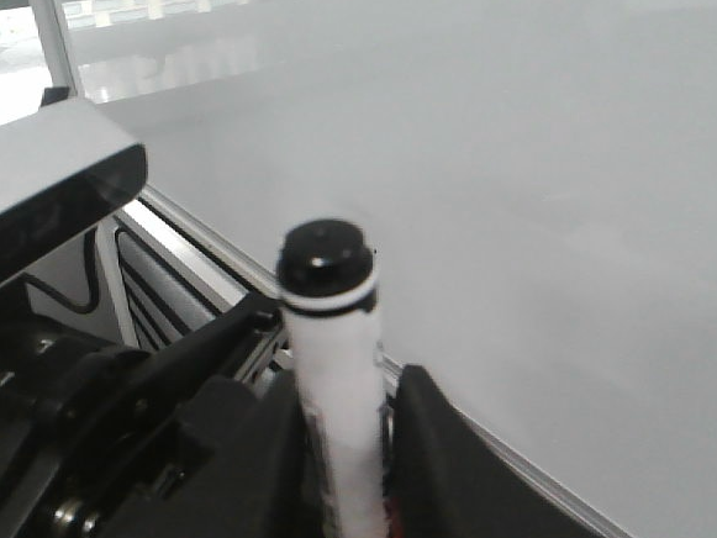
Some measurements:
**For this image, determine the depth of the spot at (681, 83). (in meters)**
0.174 meters

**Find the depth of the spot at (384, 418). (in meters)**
0.100 meters

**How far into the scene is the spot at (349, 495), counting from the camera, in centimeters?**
10.4 centimeters

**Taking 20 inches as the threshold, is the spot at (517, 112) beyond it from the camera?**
No

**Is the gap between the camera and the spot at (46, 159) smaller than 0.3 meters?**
Yes

